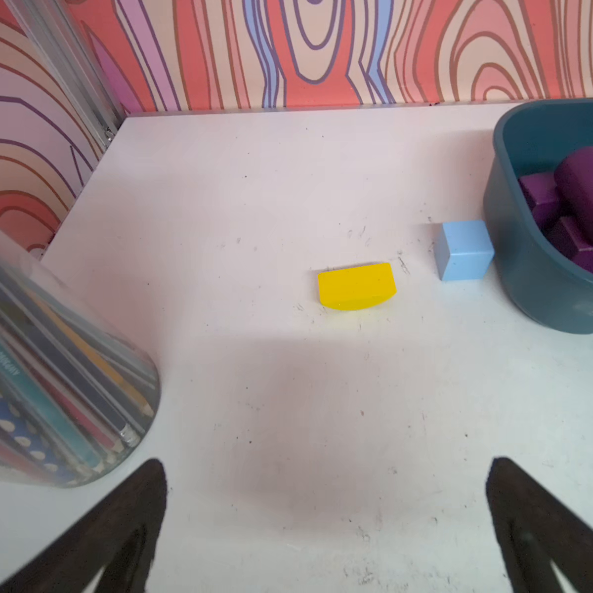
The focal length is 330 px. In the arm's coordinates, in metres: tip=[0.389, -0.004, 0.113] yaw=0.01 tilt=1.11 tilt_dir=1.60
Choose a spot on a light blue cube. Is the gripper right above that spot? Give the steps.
Light blue cube: at (464, 245)
Where the gripper would land: (333, 513)
Gap right in the picture ≈ 0.091 m
Gap up in the picture ≈ 0.140 m
Picture right, in the arm's axes = (cos(yaw), sin(yaw)) = (cos(0.01), sin(0.01)) = (1.000, 0.010)
Picture up, in the arm's axes = (-sin(yaw), cos(yaw)) = (-0.010, 1.000)
Move = gap right · picture right + gap up · picture up = 0.091 · (1.000, 0.010) + 0.140 · (-0.010, 1.000) = (0.090, 0.141) m
New position = tip + move = (0.389, -0.004) + (0.090, 0.141) = (0.479, 0.137) m
Distance to move = √(0.090² + 0.141²) = 0.167 m
Lined up (within 0.02 m)? 0.167 ≥ 0.02, so no
